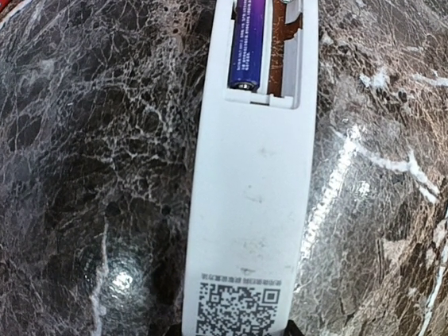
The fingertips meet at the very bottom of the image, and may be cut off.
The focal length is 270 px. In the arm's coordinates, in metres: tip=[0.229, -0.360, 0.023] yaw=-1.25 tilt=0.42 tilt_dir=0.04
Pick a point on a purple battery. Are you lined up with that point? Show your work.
Purple battery: pixel (250, 11)
Spot straight below the gripper: (233, 335)
Offset right in the picture ≈ 0.006 m
Offset up in the picture ≈ 0.114 m
Picture right, in the arm's axes = (cos(yaw), sin(yaw)) = (cos(-1.25), sin(-1.25)) = (0.315, -0.949)
Picture up, in the arm's axes = (-sin(yaw), cos(yaw)) = (0.949, 0.315)
Move = offset right × picture right + offset up × picture up = 0.006 × (0.315, -0.949) + 0.114 × (0.949, 0.315) = (0.110, 0.030) m
New position = tip + move = (0.229, -0.360) + (0.110, 0.030) = (0.339, -0.330) m
Distance to move = √(0.110² + 0.030²) = 0.114 m
Lined up (within 0.02 m)? 0.114 ≥ 0.02, so no
